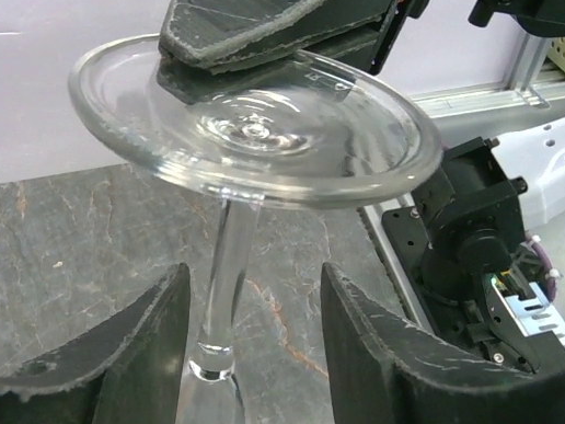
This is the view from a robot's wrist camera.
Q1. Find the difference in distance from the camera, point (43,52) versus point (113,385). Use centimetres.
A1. It's 44.6 cm farther away.

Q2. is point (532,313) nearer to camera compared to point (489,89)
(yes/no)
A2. yes

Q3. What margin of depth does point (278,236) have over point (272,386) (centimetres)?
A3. 11.4 cm, approximately.

